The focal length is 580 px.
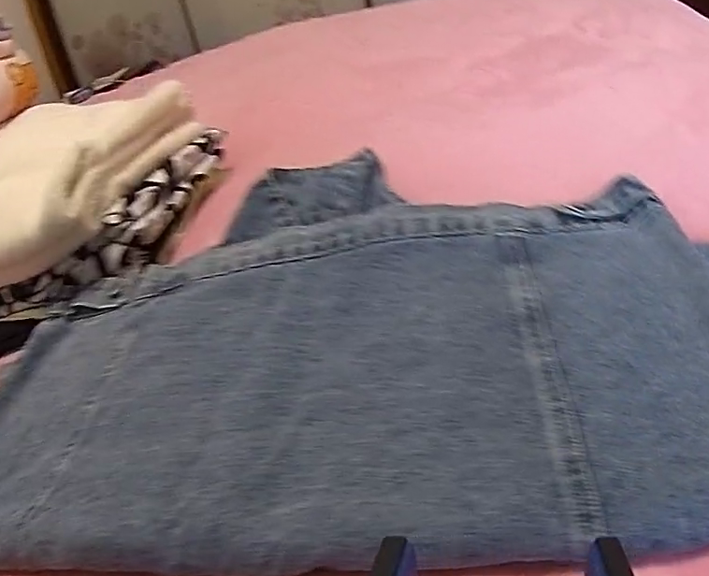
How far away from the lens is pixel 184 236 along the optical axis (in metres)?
0.573

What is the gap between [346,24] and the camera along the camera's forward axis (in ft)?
4.079

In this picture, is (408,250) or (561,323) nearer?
(561,323)

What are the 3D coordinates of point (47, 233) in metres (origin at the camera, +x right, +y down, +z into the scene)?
(-0.279, -0.061, 0.462)

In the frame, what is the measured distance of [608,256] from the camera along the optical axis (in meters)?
0.344

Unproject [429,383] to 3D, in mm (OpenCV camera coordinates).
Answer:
(40, 51, 302)

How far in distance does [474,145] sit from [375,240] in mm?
179

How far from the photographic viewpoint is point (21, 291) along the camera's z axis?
0.510 metres

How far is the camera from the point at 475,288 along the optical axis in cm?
35.5

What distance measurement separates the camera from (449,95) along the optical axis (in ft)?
2.179

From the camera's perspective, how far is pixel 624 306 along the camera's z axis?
12.02 inches

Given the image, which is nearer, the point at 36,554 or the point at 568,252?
the point at 36,554

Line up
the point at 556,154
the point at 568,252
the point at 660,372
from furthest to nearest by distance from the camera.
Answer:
the point at 556,154 → the point at 568,252 → the point at 660,372

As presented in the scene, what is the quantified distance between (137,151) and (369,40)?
63.8 cm

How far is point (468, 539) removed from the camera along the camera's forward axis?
219mm

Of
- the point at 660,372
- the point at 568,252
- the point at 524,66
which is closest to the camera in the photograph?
the point at 660,372

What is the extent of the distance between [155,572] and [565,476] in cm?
21.2

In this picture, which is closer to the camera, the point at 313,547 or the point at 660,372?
the point at 313,547

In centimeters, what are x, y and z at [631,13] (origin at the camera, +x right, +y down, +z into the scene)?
(46.0, -53.3, 88.0)

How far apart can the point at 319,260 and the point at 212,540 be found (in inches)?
8.70

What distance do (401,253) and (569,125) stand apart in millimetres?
251

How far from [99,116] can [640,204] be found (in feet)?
1.929

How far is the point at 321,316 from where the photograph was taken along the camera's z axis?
1.213ft
